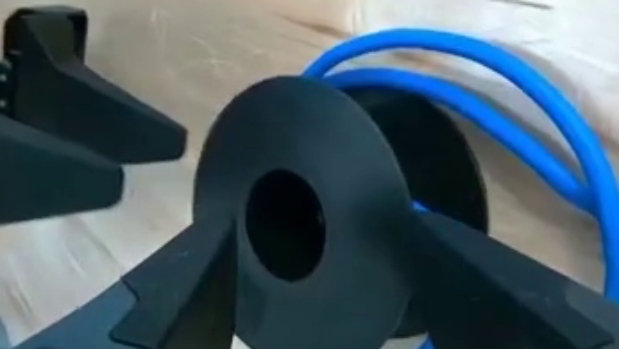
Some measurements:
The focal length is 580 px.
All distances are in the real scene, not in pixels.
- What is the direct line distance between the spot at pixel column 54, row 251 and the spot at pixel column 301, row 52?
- About 21.8 cm.
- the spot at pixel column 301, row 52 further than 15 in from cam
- nope
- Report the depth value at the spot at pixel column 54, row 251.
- 31.9 cm or so.
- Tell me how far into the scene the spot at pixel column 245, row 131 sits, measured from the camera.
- Roughly 14.0 cm.
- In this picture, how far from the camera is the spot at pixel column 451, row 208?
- Its depth is about 13.8 cm.
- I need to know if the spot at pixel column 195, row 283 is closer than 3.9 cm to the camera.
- nope
